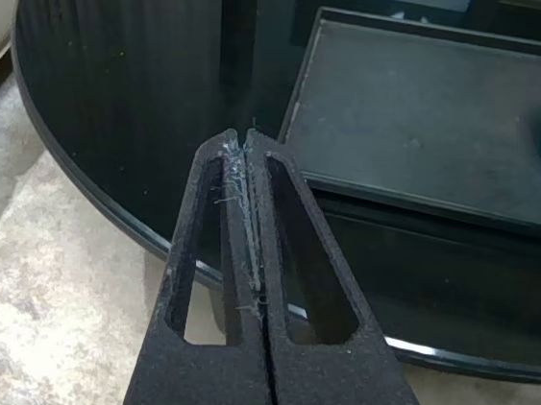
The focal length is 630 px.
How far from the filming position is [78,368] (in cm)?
84.6

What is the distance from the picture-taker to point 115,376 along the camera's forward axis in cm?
84.4

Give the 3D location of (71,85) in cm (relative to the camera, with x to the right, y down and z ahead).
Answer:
(-18.9, -11.0, 57.1)

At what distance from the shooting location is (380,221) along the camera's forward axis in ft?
1.601

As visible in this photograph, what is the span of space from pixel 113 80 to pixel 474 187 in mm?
331

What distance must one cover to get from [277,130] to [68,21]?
271mm

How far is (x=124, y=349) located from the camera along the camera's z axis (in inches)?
34.36

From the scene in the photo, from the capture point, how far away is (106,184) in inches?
19.03

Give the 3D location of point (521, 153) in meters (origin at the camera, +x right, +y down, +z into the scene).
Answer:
(0.204, -0.041, 0.548)

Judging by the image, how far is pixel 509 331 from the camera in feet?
1.412

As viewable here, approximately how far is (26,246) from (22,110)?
0.354 metres

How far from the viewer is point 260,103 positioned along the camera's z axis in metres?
0.578

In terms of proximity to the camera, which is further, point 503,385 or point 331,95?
point 503,385

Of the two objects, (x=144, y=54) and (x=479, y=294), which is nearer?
(x=479, y=294)

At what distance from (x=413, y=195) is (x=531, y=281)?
0.099 m

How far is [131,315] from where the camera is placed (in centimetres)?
91.0

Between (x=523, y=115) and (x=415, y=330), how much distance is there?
26.0 centimetres

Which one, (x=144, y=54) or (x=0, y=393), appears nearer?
(x=144, y=54)

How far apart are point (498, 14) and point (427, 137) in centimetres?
25.1

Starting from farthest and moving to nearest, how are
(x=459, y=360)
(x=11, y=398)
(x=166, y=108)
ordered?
1. (x=11, y=398)
2. (x=166, y=108)
3. (x=459, y=360)

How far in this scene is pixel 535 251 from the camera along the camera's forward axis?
0.481 meters

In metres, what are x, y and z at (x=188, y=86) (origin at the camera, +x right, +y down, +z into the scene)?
(-0.079, -0.109, 0.585)

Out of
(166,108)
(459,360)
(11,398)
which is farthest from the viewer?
(11,398)
